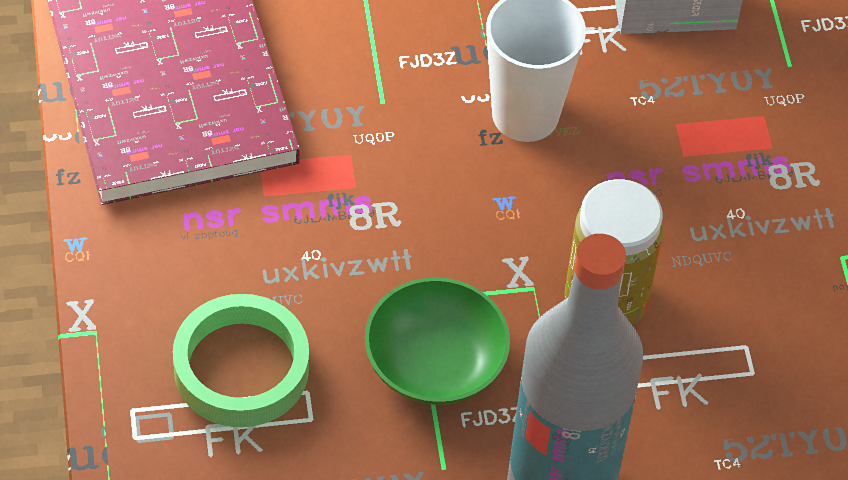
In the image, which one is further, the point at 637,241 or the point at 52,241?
the point at 52,241

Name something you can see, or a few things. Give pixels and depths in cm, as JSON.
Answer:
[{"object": "bottle", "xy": [579, 376], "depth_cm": 168.6}]

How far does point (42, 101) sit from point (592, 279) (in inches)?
23.24

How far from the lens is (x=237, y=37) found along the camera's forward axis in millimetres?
2057

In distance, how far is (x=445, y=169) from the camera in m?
2.020

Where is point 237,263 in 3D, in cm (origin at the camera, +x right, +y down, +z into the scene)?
(-13.7, 1.7, 196.6)

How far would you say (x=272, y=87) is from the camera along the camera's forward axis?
203.2cm

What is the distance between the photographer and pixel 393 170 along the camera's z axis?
2.018 metres

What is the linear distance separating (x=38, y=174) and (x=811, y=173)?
134.0cm

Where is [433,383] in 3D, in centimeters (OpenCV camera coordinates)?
(0.7, 10.3, 191.2)

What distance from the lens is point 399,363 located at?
75.57 inches

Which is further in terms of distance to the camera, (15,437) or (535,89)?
(15,437)

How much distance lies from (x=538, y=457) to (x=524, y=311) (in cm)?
20.2

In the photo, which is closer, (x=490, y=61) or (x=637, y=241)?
(x=637, y=241)

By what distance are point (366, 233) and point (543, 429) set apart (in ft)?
0.987

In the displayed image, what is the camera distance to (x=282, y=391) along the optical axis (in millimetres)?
1880

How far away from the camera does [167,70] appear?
203.7 centimetres

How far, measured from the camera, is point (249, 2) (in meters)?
2.077
